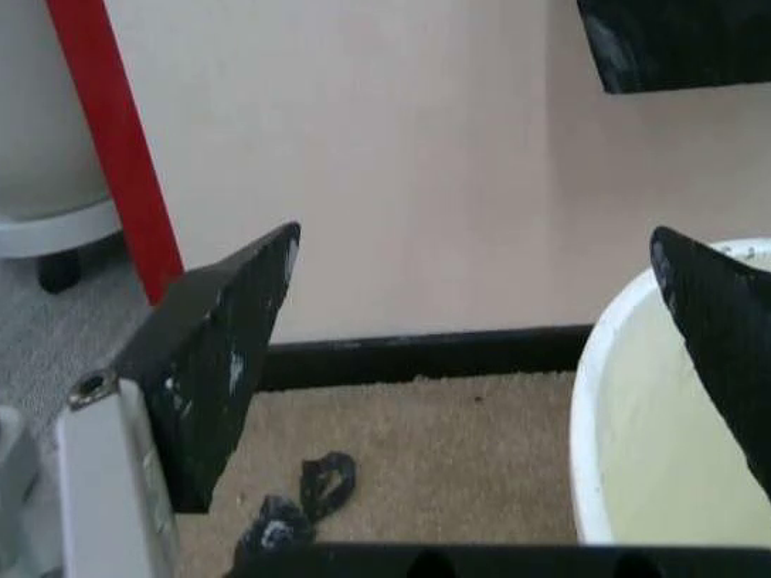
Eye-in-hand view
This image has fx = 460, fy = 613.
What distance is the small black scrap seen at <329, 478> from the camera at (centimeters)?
48.8 cm
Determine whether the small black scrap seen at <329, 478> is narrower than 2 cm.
No
